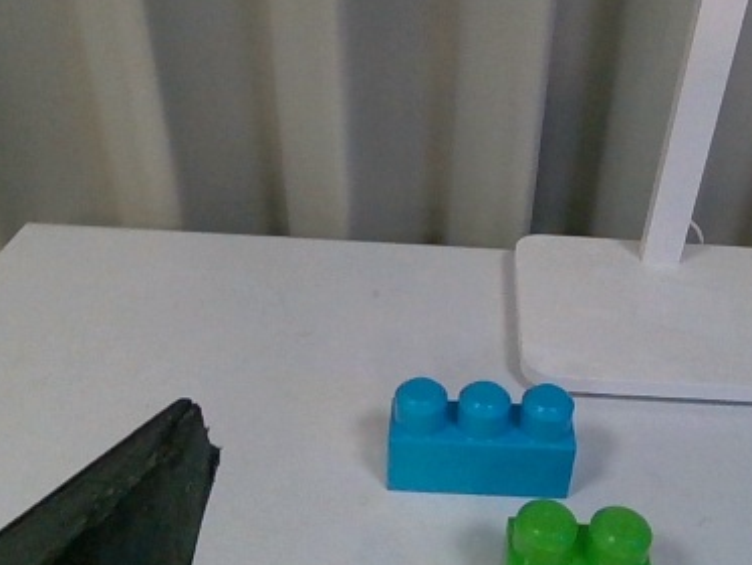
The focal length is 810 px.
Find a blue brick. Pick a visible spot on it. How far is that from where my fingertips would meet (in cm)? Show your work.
Where the fingertips would meet: pixel (539, 426), depth ≈ 10.2 cm
Blue brick: pixel (470, 444), depth ≈ 40.2 cm
Ahead = object depth − fingertip depth = 40.2 − 10.2 = 30.0 cm
Right of the fingertips ≈ -0.4 cm
Down from the fingertips ≈ 6.4 cm
Distance = √(ahead² + right² + down²) = √(30.0² + (-0.4)² + 6.4²) = 30.7 cm
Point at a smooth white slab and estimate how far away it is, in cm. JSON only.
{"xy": [730, 323], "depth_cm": 55.5}
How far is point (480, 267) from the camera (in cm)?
64.1
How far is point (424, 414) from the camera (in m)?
0.400
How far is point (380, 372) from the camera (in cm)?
51.6
